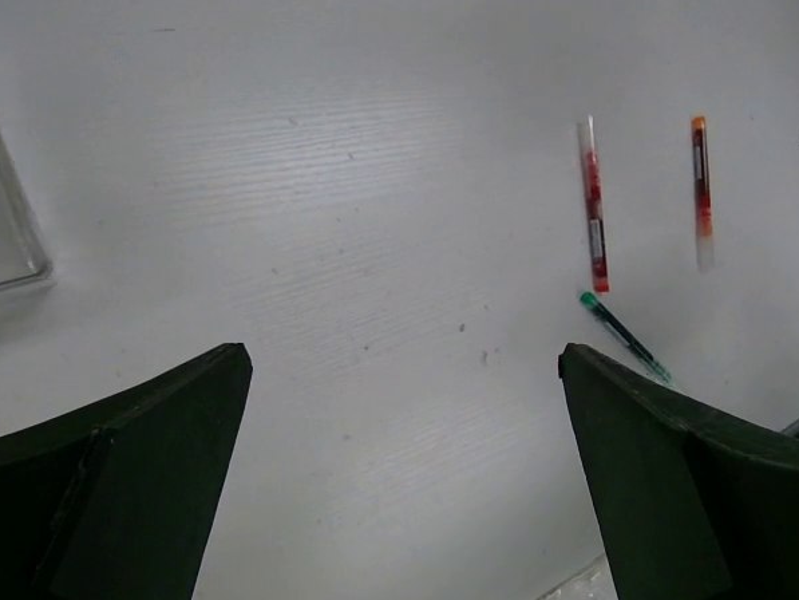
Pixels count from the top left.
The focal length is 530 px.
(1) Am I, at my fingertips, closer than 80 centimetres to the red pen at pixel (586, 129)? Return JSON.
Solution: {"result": true}
